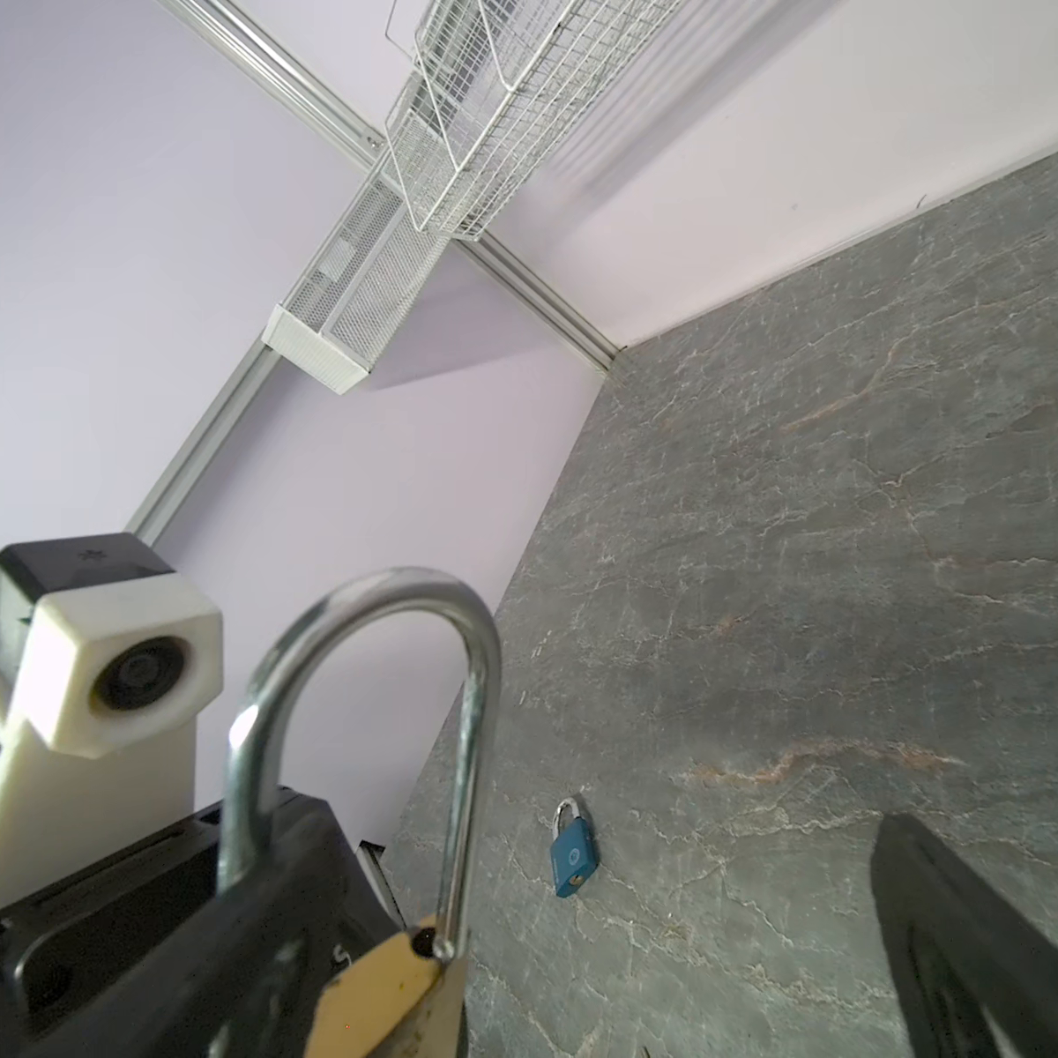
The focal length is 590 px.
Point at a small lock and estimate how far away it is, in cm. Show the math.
Location: (572, 857)
Edges: (567, 798), (578, 889)
Size in pixels = sqrt((578 - 567)^2 + (889 - 798)^2) = 92 px
Real size: about 6.8 cm
Depth = focal length * real size / size in pixels = 590 * 6.8 / 92 = 43.6 cm
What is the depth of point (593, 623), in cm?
58.8
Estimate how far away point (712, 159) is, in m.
0.595
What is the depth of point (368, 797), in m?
0.733
